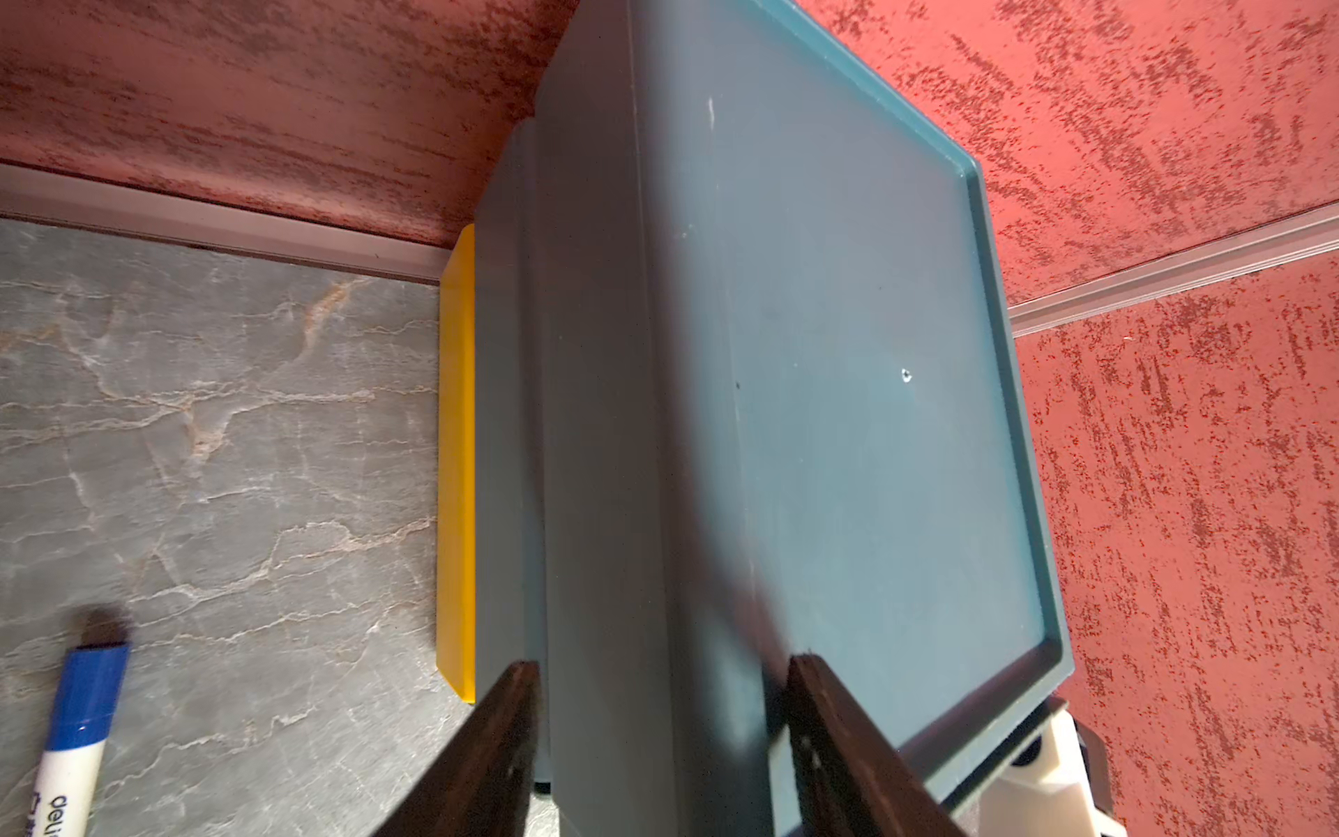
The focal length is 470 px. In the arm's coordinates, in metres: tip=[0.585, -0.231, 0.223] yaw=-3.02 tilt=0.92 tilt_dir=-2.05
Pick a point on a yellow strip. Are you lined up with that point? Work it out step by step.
Yellow strip: at (457, 280)
Spot straight below the gripper: (664, 681)
Gap right in the image ≈ -0.019 m
Gap up in the image ≈ 0.146 m
Image right, in the arm's axes = (cos(yaw), sin(yaw)) = (cos(-3.02), sin(-3.02)) = (-0.993, -0.121)
Image up, in the arm's axes = (-sin(yaw), cos(yaw)) = (0.121, -0.993)
Move = gap right × image right + gap up × image up = -0.019 × (-0.993, -0.121) + 0.146 × (0.121, -0.993) = (0.037, -0.143) m
New position = tip + move = (0.585, -0.231) + (0.037, -0.143) = (0.622, -0.374) m
Length of the move = √(0.037² + (-0.143)²) = 0.148 m
Lined up (within 0.02 m)? 0.148 ≥ 0.02, so no
